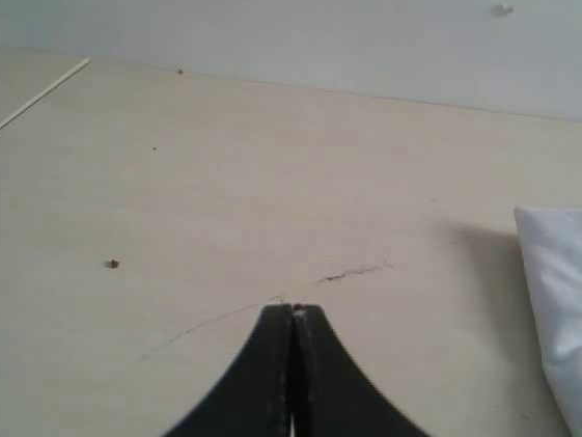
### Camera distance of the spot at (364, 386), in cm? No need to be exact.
8

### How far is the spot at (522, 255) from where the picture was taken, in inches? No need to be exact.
17

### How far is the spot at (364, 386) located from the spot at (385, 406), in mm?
6

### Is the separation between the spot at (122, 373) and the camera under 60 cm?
yes

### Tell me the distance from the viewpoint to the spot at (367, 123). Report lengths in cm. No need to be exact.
60

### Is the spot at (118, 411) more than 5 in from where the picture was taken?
yes

